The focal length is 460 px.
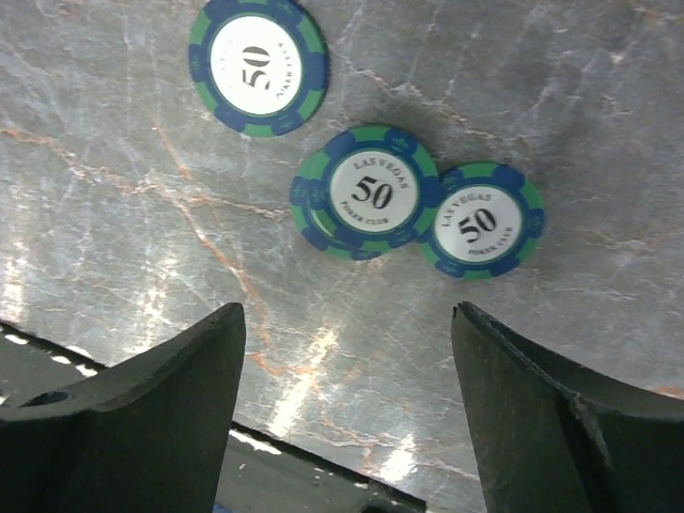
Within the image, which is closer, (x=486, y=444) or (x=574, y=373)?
(x=574, y=373)

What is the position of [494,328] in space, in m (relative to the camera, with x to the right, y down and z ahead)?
(0.038, 0.018, 0.115)

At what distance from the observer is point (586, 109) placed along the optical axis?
0.409 ft

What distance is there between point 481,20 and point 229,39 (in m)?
0.068

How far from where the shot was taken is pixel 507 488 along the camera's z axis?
9.5 cm

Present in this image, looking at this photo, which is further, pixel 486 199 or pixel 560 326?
pixel 560 326

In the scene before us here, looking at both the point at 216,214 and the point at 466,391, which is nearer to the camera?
the point at 466,391

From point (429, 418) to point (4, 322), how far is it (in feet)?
0.615

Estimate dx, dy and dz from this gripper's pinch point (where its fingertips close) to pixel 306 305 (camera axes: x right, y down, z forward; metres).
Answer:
(-0.015, 0.001, 0.023)

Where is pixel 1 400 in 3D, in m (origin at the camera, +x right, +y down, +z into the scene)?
(-0.168, 0.071, 0.230)

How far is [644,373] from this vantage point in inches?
6.46

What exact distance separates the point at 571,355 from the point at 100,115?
0.591 feet

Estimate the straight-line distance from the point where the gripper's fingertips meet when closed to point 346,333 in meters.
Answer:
0.030

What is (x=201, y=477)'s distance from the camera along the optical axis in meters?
0.106

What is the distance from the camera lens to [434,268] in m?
0.157

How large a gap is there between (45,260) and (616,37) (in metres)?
0.205

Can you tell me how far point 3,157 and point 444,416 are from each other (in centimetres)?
19.0

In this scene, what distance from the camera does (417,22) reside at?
0.398ft

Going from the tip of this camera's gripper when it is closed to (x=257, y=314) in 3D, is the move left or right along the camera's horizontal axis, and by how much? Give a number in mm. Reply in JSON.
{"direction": "left", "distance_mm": 34}

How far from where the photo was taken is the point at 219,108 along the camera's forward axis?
0.138 meters

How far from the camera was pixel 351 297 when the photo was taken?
6.61 inches

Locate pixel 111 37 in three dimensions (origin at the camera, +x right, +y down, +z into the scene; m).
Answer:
(-0.067, -0.064, 0.136)

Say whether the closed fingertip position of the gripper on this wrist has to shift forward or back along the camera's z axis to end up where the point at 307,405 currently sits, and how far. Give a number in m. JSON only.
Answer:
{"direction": "forward", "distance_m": 0.049}

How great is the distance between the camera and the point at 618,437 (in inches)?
2.18

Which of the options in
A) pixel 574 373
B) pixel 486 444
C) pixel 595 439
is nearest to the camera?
pixel 595 439

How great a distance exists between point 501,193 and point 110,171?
0.128 m

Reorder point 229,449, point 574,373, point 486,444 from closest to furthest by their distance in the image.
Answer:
1. point 574,373
2. point 486,444
3. point 229,449
